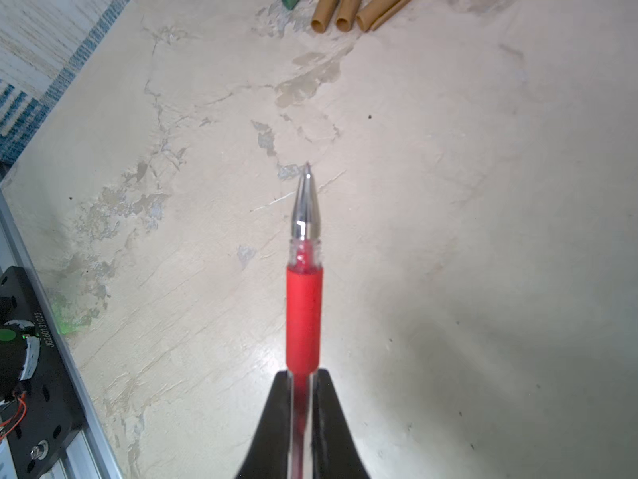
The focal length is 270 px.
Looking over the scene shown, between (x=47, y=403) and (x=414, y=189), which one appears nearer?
(x=414, y=189)

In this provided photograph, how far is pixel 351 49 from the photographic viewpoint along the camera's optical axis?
0.217m

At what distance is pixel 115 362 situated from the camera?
218 millimetres

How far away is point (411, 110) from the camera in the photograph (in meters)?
0.191

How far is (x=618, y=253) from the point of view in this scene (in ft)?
0.474

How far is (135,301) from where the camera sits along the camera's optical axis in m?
0.225

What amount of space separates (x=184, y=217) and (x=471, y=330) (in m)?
0.225

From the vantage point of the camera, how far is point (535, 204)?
0.159 metres

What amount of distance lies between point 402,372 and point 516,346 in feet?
0.193

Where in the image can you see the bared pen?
(303, 314)

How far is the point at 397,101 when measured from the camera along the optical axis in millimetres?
196

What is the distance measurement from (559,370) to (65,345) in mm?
370

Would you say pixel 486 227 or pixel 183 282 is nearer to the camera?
pixel 486 227

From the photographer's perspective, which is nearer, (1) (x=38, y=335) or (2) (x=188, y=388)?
(2) (x=188, y=388)

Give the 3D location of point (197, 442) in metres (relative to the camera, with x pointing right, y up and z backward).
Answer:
(-0.084, -0.131, -0.183)

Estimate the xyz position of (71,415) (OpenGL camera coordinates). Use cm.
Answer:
(-20.3, -13.4, -20.8)

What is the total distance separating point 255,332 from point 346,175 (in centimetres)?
12.3

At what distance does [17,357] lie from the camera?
0.219 m
